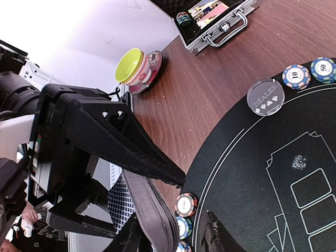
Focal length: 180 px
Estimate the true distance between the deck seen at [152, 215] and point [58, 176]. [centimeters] 7.6cm
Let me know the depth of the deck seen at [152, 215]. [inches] 2.9in
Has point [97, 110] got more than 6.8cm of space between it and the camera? yes
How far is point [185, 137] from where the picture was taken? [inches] 13.3in
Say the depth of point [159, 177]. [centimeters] 10.1cm
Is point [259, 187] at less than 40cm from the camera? yes
